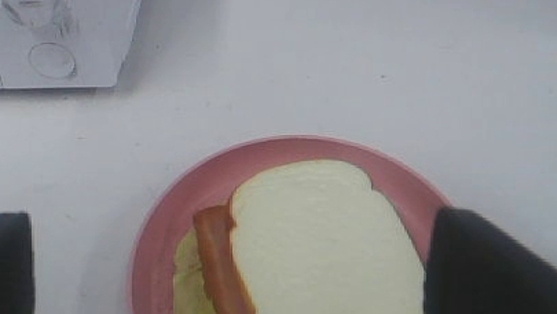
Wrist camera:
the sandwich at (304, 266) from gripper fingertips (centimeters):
27.2
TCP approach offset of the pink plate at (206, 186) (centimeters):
30.4
